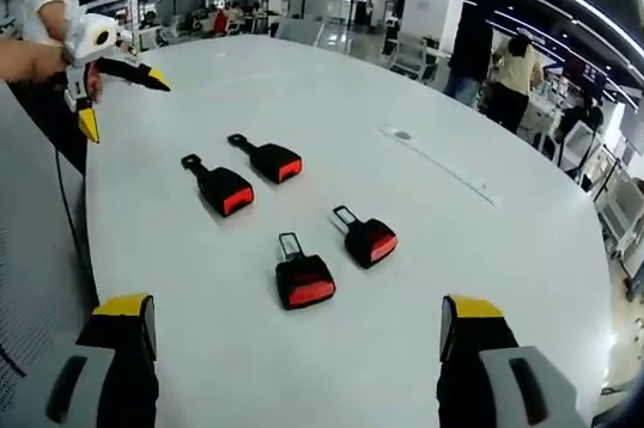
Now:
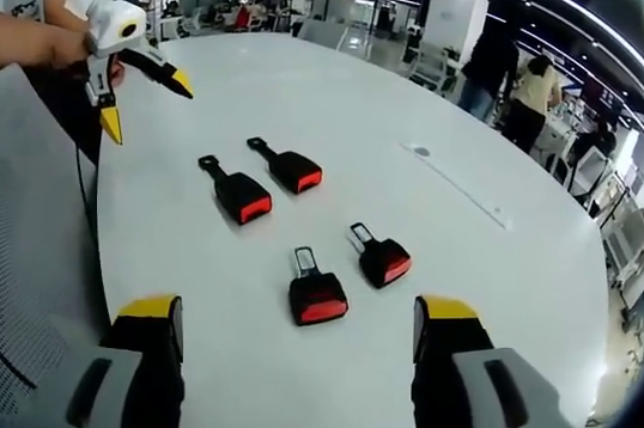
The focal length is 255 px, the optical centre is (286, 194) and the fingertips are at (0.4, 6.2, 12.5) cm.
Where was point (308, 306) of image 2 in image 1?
[295, 289]
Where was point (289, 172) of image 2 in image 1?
[269, 163]
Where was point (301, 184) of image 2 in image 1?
[282, 174]
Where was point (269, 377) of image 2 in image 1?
[261, 363]
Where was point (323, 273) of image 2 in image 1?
[308, 256]
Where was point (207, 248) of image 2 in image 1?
[193, 241]
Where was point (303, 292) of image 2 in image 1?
[289, 275]
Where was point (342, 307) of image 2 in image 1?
[330, 288]
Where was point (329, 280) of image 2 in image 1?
[315, 262]
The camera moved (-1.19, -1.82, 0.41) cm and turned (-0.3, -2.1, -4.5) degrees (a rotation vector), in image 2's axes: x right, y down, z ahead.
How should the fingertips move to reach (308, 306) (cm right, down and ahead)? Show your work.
Match in image 1: (295, 289)
Lens distortion: too large to triangulate
Depth by eye ≈ 22.1 cm
Right of the camera ≈ 2.0 cm
Down from the camera ≈ 10.5 cm
Offset = (right, down, depth) - fingertips = (2.0, 10.5, 22.1) - (0.4, 6.2, 12.5) = (1.6, 4.3, 9.6) cm
Between the fingers? no
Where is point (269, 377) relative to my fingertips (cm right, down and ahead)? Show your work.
Match in image 1: (261, 363)
Lens distortion: too large to triangulate
Depth by eye ≈ 18.8 cm
Right of the camera ≈ -1.5 cm
Down from the camera ≈ 16.7 cm
Offset = (right, down, depth) - fingertips = (-1.5, 16.7, 18.8) - (0.4, 6.2, 12.5) = (-1.9, 10.5, 6.3) cm
Between the fingers? no
